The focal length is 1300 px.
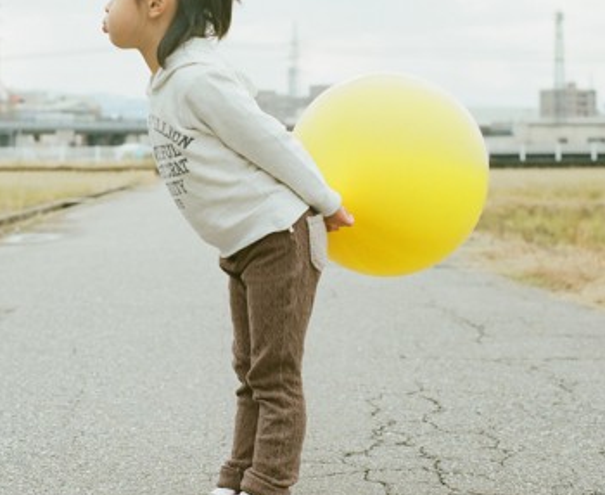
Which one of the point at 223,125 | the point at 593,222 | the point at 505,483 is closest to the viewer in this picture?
the point at 223,125

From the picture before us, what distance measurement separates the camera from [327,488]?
400 cm

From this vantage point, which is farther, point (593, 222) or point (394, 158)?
point (593, 222)

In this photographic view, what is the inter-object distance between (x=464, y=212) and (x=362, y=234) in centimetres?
33

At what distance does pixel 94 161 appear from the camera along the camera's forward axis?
213ft

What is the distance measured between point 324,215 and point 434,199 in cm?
42

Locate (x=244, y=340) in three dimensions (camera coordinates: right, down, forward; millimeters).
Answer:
(-160, 254, 3590)

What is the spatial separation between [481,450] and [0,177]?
4013 cm

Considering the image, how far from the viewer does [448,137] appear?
383 cm

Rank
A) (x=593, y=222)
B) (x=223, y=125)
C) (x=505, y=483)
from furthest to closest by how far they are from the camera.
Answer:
1. (x=593, y=222)
2. (x=505, y=483)
3. (x=223, y=125)

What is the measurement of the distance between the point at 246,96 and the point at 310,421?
1.97m

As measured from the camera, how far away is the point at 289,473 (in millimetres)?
3437

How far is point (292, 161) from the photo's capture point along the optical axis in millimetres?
3366

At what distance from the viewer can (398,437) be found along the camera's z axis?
4.74 m

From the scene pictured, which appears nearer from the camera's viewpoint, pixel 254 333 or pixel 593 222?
pixel 254 333

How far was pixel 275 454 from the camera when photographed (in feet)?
11.3

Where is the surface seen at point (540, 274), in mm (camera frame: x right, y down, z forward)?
(1995, 220, 11035)

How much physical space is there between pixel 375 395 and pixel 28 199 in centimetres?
2056

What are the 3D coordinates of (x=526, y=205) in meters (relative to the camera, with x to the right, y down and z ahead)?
(4.33, -0.83, 25.33)

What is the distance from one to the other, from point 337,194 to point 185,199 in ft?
1.34

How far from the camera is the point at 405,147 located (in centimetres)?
373

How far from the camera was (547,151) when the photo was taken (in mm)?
64792

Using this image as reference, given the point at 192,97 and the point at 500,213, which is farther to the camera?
the point at 500,213
